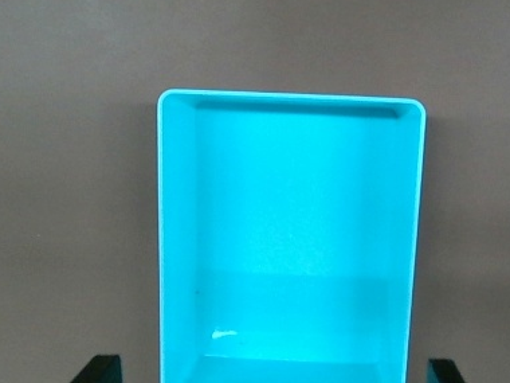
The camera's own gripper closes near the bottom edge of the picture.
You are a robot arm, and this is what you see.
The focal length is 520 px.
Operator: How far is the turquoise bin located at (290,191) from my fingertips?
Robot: roughly 39.8cm
